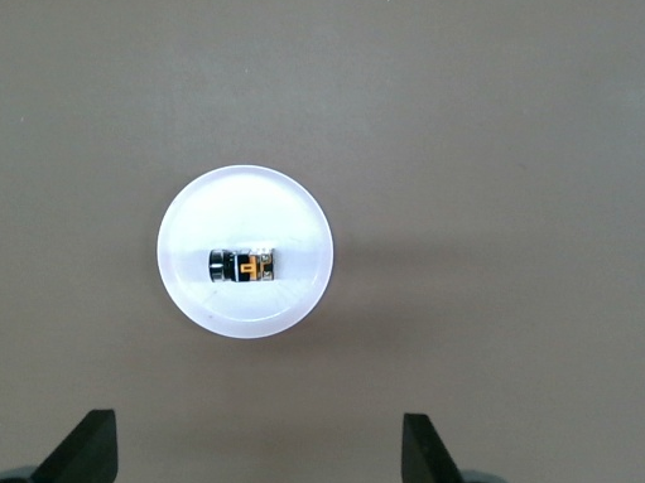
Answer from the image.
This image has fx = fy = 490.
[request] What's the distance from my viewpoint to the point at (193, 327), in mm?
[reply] 537 millimeters
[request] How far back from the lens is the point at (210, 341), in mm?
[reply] 540 millimeters
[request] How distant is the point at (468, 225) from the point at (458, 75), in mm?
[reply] 157 millimeters
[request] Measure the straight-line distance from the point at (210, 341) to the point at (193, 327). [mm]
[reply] 24 millimeters
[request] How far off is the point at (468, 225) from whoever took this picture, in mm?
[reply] 536 millimeters
